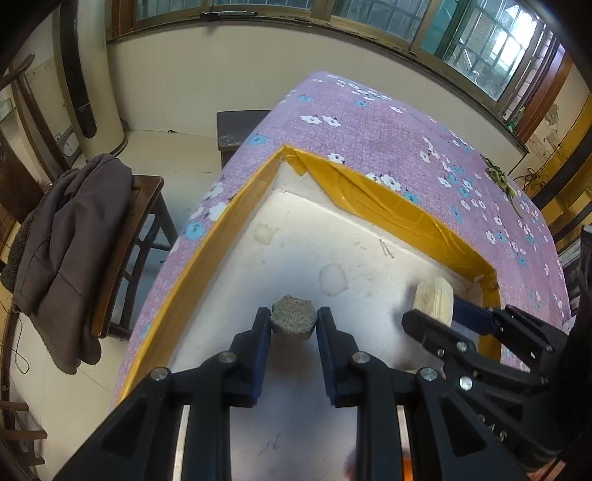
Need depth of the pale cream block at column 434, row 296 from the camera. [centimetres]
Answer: Around 12.8 cm
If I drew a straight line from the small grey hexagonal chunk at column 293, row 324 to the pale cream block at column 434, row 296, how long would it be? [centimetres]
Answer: Around 9.6 cm
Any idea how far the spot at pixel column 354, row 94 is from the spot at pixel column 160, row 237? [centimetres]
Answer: Around 87.0 cm
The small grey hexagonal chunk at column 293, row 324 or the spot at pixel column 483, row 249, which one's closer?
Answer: The small grey hexagonal chunk at column 293, row 324
